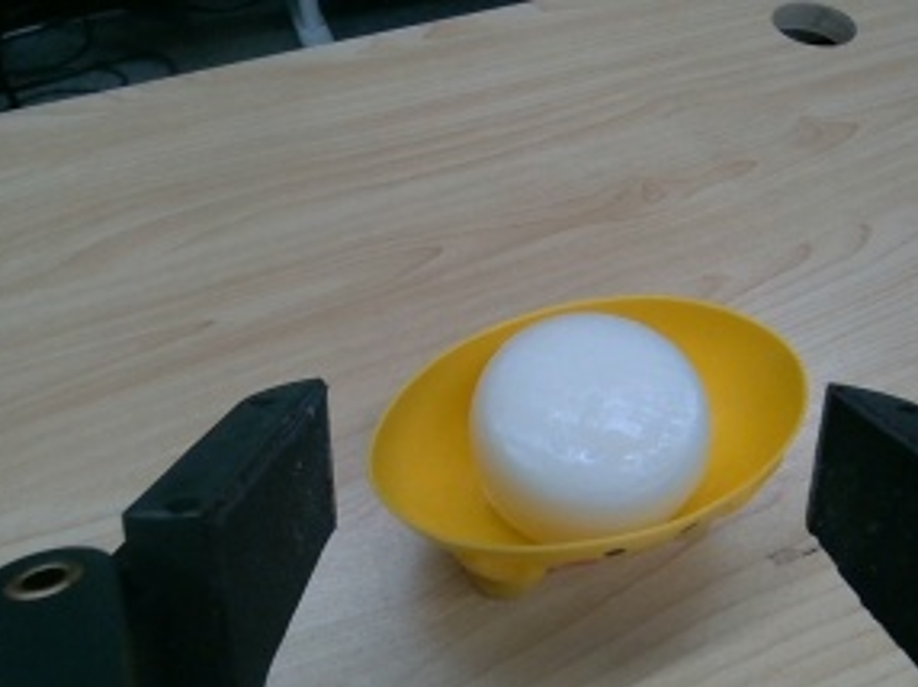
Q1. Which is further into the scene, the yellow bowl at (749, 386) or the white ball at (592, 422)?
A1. Probably the yellow bowl.

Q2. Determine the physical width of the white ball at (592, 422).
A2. Somewhere near 6.3 centimetres.

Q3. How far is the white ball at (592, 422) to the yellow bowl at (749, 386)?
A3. Around 6.3 centimetres.

